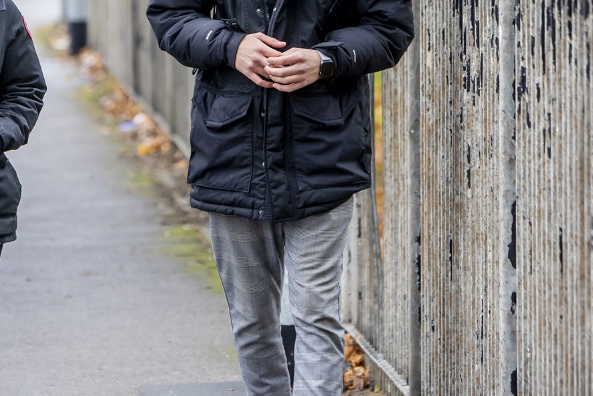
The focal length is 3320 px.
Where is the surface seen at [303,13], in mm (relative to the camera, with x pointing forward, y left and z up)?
(8948, -19, 496)

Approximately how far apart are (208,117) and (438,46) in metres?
1.25

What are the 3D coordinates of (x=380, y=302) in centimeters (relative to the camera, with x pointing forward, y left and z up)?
(1207, -30, -38)

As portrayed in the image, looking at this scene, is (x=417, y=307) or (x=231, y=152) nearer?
(x=231, y=152)

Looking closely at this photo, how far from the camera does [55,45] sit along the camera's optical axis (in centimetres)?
4184

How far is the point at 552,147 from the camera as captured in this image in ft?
26.1

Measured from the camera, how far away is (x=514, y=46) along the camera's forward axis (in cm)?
850

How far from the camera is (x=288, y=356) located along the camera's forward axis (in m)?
11.9

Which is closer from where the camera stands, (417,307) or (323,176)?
(323,176)

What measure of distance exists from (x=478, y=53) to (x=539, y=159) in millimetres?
1078

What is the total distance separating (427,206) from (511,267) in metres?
1.87

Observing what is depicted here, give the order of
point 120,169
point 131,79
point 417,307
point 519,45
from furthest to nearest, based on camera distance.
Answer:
point 131,79
point 120,169
point 417,307
point 519,45

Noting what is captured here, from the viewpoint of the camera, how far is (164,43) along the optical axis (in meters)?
9.13

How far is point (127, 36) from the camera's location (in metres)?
29.3

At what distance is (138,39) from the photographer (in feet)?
90.9

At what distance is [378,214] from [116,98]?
1670 centimetres

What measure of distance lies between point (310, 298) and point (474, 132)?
66 cm

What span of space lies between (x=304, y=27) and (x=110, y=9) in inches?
933

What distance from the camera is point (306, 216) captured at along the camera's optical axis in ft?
29.4

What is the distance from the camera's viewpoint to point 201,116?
916 centimetres

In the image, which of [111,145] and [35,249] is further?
[111,145]

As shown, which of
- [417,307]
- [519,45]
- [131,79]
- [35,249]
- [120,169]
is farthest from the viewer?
[131,79]

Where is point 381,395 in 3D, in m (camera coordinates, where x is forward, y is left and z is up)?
(12.13, -0.31, -0.72)
